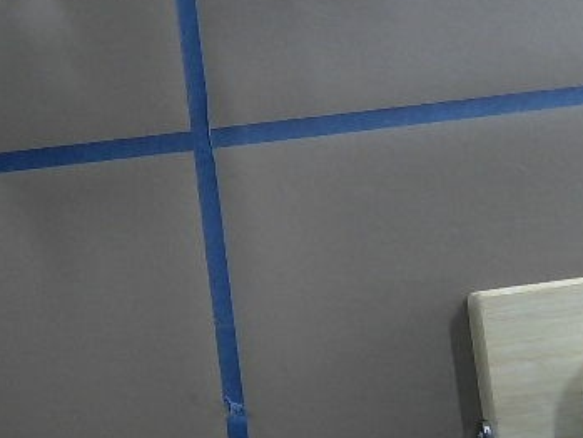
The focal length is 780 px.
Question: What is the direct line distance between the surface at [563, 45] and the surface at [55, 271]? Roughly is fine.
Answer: 28 cm or so.

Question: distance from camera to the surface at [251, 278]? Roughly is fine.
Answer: It's 38 cm away.

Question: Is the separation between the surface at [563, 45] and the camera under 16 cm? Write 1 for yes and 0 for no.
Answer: 0

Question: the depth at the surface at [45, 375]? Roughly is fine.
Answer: Depth: 37 cm.

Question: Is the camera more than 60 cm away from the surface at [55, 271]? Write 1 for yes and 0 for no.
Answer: 0

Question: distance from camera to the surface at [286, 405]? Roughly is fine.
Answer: Around 38 cm.

